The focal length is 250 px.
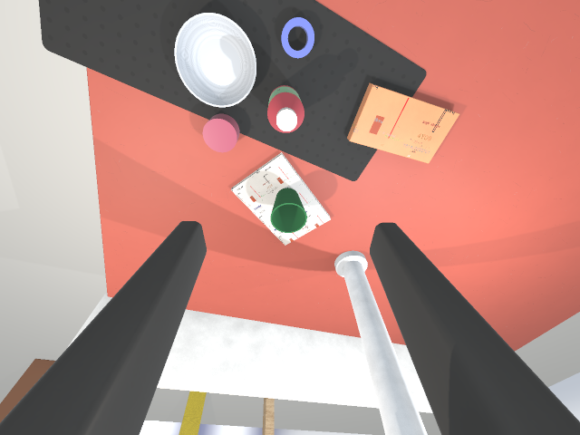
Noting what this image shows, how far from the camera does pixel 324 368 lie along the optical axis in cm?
80.1

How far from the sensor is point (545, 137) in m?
0.52

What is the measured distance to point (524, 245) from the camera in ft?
2.29

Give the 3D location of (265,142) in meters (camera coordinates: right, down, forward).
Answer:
(-0.049, -0.152, 0.500)

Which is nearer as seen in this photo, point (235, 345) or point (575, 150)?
point (575, 150)

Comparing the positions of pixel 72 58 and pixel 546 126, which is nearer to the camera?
pixel 72 58

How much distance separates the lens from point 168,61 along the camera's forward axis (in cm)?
41.5

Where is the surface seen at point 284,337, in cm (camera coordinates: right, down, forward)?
(-2.0, 40.9, 83.9)

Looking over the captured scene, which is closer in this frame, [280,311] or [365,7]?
[365,7]

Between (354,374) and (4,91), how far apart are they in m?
1.84

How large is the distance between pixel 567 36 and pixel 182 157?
2.386ft

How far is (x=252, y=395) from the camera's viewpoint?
0.68 m

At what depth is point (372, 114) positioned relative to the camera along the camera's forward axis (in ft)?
1.50

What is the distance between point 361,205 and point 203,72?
0.43m

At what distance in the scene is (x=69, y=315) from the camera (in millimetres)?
1998

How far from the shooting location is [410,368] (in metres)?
0.91

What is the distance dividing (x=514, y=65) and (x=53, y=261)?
7.907 feet
